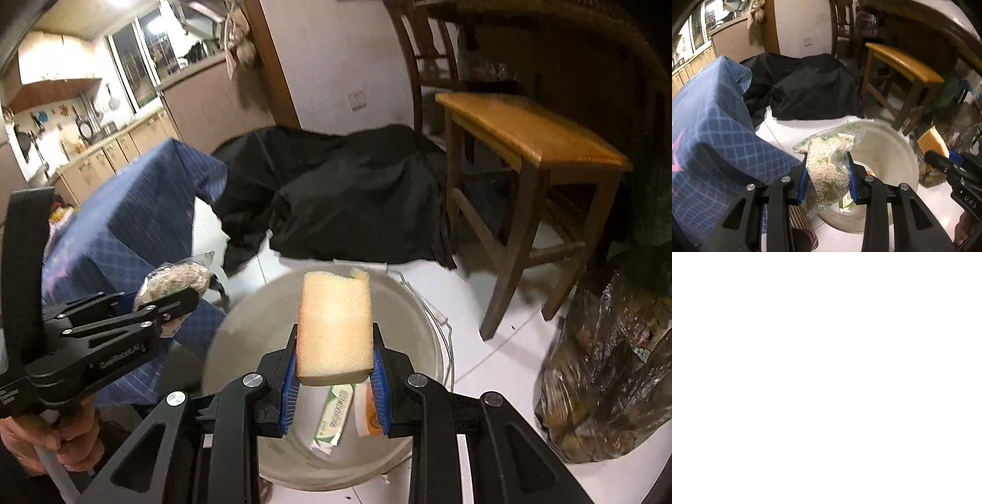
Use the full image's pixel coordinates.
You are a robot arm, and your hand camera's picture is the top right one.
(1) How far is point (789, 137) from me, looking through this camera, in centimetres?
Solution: Looks like 67 centimetres.
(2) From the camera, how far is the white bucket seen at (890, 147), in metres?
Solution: It's roughly 0.29 metres from the lens.
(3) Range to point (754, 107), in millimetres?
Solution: Roughly 751 millimetres.
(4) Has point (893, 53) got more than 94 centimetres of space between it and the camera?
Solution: no
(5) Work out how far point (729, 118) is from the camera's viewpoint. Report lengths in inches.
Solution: It's about 3 inches away.
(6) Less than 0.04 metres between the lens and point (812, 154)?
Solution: no
